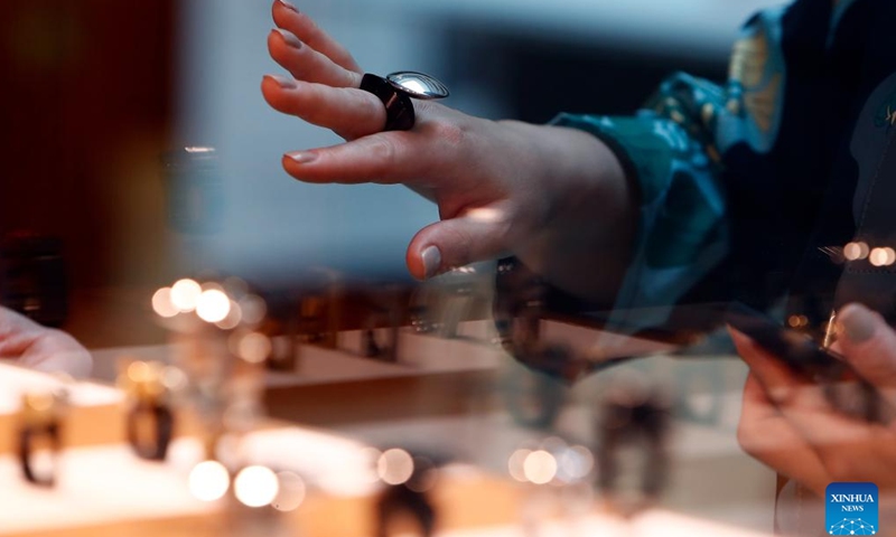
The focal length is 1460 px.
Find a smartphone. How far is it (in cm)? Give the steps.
Location: (810, 363)
Edges: (730, 305), (880, 413)
Span in pixels = √((880 - 730)² + (413 - 305)²) = 185 px
Actual span ≈ 10.9 cm
Depth = focal length · actual span / span in pixels = 1460 · 10.9 / 185 = 86.0 cm
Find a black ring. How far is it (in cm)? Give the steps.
Location: (27, 451)
Edges: (35, 483), (42, 424)
Span in pixels = √((42 - 35)² + (483 - 424)²) = 59 px
Actual span ≈ 2.7 cm
Depth = focal length · actual span / span in pixels = 1460 · 2.7 / 59 = 66.8 cm
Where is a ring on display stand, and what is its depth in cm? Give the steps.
Location: (148, 410)
Edges: (141, 361), (154, 460)
Span in pixels = √((154 - 141)² + (460 - 361)²) = 100 px
Actual span ≈ 4.6 cm
Depth = focal length · actual span / span in pixels = 1460 · 4.6 / 100 = 67.2 cm
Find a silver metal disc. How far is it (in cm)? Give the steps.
Location: (418, 85)
Edges: (385, 77), (447, 92)
Span in pixels = √((447 - 385)² + (92 - 77)²) = 64 px
Actual span ≈ 3.0 cm
Depth = focal length · actual span / span in pixels = 1460 · 3.0 / 64 = 68.4 cm
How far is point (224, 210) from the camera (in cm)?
68.6
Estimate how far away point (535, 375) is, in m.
0.795
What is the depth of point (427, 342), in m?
0.749
